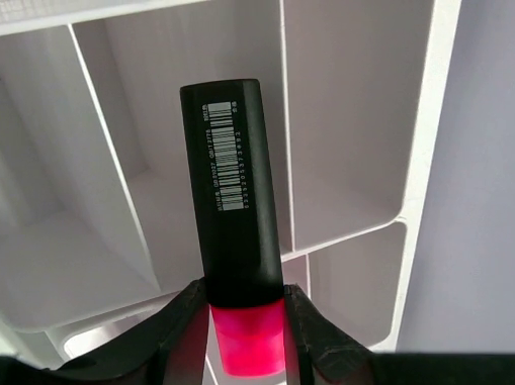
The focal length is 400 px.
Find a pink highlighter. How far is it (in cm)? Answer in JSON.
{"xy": [226, 141], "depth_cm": 11.9}
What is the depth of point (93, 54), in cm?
18.3
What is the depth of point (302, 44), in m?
0.163
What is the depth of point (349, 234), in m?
0.171
